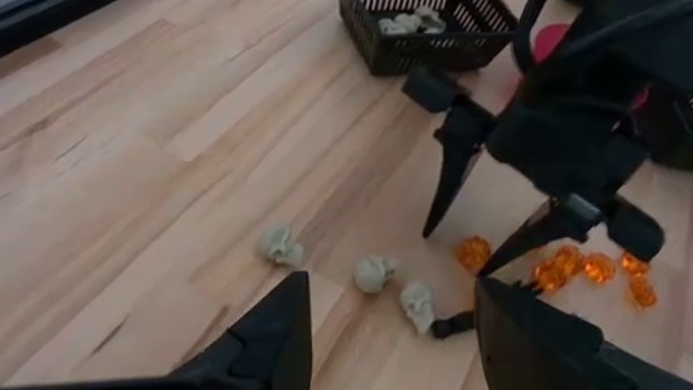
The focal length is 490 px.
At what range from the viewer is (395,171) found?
378 millimetres

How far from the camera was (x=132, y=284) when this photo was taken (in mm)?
283

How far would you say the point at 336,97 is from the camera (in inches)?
16.25

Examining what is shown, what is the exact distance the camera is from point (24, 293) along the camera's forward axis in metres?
0.268

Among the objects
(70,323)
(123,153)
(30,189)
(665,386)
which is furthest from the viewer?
(123,153)

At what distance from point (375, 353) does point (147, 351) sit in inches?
5.06

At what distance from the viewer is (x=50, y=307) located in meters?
0.267

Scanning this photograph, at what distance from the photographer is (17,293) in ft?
0.876

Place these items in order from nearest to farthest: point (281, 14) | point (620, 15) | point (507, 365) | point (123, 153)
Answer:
point (507, 365) → point (620, 15) → point (123, 153) → point (281, 14)

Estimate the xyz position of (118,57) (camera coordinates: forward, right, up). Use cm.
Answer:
(38.4, -17.3, 10.4)

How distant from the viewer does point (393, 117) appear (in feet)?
1.357

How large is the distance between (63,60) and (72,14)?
0.164ft

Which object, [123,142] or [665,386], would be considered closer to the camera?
[665,386]

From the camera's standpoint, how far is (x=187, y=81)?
38.5 centimetres

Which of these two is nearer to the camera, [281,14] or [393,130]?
[393,130]

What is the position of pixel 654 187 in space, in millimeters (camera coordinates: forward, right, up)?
(438, 291, 7)

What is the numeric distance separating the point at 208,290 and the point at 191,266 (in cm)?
1.9

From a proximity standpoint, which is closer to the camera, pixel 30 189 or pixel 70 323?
pixel 70 323

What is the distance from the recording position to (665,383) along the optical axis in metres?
0.061

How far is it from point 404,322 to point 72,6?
348 mm

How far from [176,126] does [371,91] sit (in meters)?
0.164

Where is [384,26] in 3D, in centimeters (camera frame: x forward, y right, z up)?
(46.4, 3.7, 15.9)

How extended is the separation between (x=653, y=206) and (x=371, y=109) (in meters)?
0.271
